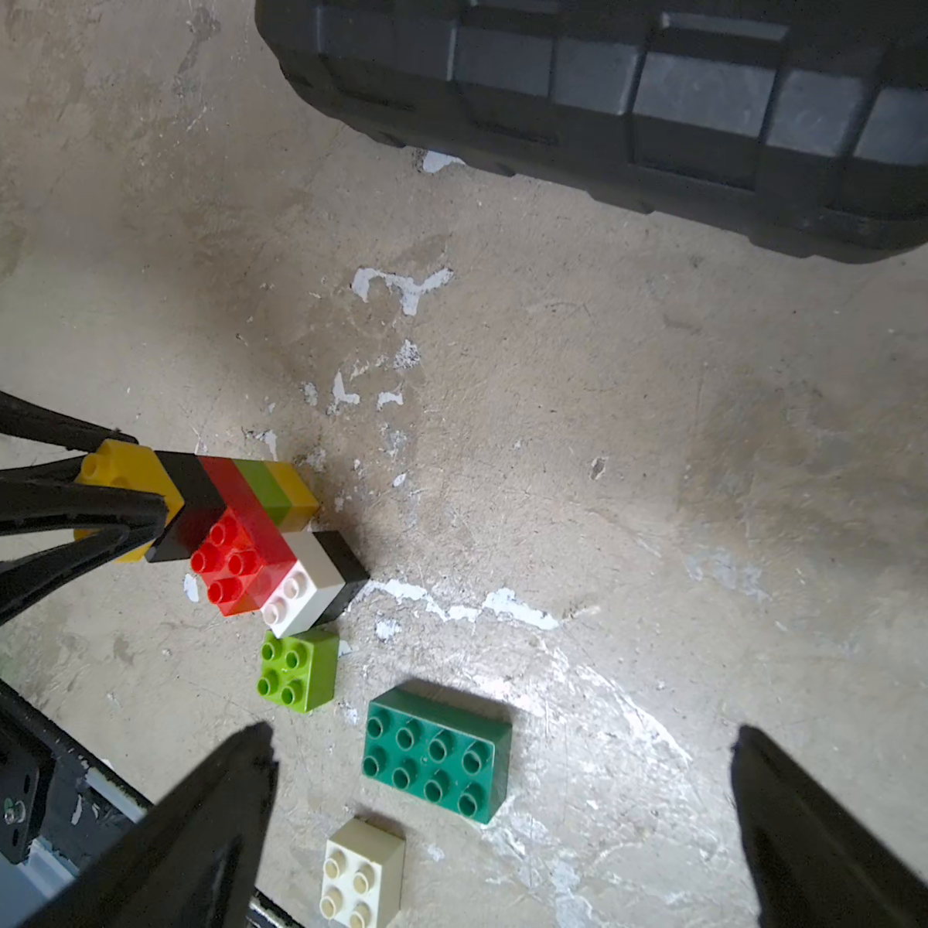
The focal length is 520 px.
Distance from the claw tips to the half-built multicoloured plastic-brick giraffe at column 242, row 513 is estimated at 174 millimeters.
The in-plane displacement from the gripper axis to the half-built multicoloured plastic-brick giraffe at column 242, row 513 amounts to 110 millimeters left and 33 millimeters down.
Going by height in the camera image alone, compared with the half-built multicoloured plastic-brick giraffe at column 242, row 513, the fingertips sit lower.
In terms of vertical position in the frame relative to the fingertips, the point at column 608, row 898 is further down.
